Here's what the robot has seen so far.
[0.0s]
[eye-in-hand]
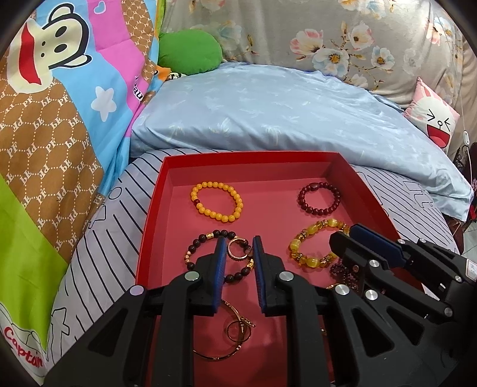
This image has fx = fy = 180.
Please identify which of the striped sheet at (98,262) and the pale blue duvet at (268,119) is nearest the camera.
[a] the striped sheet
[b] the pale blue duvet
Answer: [a] the striped sheet
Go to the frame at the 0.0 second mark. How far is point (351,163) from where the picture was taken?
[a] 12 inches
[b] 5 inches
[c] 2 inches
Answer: [a] 12 inches
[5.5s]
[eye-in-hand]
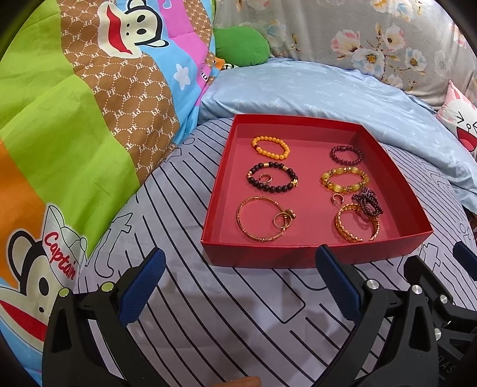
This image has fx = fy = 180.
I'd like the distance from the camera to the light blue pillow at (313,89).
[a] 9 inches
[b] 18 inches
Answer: [b] 18 inches
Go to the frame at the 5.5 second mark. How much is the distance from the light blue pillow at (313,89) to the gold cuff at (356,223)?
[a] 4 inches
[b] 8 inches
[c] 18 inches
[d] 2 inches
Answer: [c] 18 inches
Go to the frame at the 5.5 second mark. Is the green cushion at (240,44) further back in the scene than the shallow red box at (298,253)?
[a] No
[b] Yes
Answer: [b] Yes
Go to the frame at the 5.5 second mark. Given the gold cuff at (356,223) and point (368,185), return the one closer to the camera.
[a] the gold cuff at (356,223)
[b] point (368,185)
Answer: [a] the gold cuff at (356,223)
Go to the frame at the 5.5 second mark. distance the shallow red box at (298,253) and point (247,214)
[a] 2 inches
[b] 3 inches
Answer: [b] 3 inches
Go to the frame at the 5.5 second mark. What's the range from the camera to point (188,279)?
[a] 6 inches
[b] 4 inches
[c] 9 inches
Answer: [a] 6 inches
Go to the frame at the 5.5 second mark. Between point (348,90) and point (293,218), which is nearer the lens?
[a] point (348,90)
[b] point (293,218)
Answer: [b] point (293,218)
